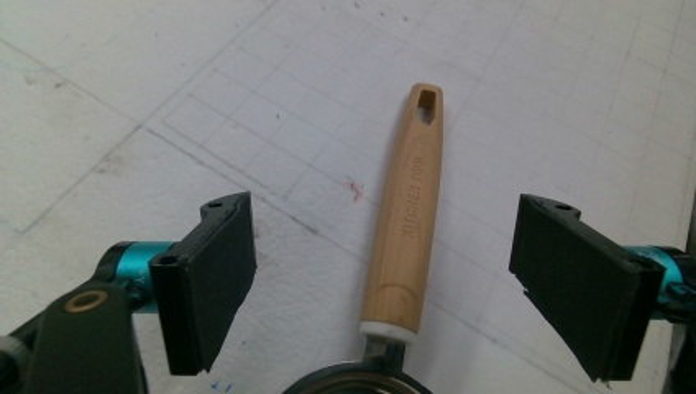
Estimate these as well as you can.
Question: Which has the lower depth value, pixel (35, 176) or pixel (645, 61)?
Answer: pixel (35, 176)

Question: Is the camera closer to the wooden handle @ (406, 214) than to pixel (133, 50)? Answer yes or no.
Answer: Yes.

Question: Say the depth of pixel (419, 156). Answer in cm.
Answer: 15.3

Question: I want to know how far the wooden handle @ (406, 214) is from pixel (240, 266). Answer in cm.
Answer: 7.3

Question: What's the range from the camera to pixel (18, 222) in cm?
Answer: 14.2

